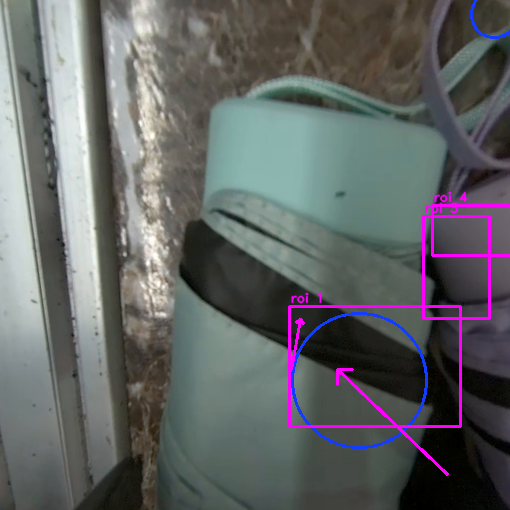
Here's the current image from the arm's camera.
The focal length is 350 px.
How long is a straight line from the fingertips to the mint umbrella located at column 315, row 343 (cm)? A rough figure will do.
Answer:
4
